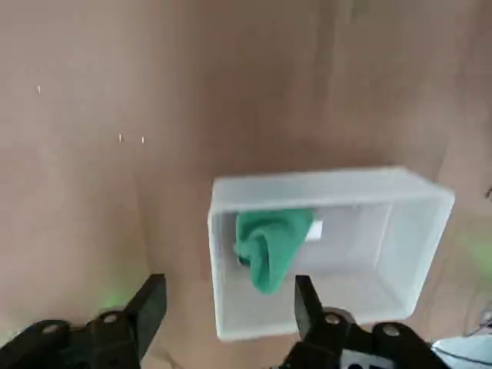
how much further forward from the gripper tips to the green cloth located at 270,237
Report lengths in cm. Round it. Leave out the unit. 27
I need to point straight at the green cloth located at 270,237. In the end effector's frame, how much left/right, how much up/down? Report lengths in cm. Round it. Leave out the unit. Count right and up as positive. (4, -6)
